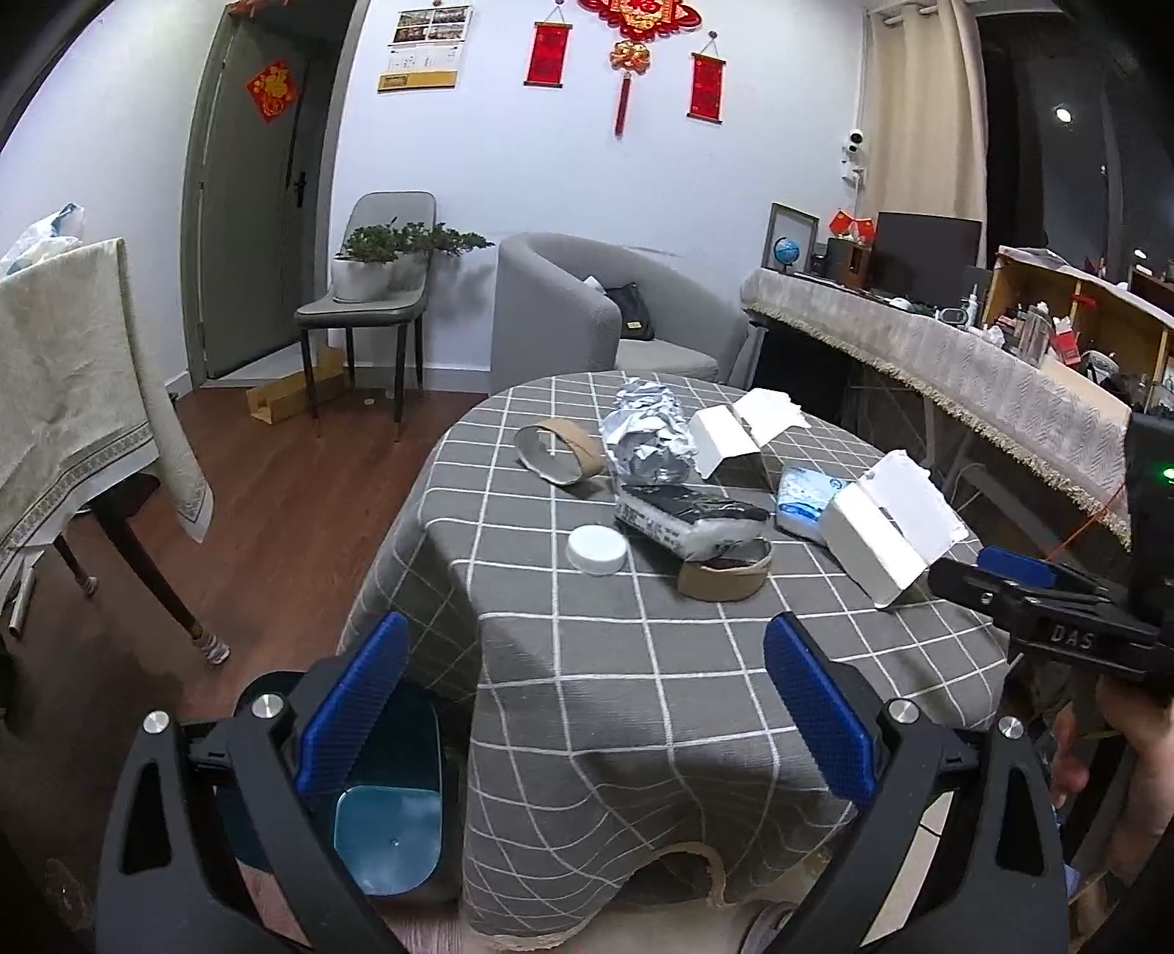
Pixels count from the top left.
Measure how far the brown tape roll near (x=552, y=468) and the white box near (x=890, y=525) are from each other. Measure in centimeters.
22.7 cm.
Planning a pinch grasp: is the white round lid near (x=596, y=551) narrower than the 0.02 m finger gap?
No.
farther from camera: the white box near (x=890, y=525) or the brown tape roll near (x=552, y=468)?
The brown tape roll.
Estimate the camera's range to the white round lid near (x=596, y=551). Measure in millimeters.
224 mm.
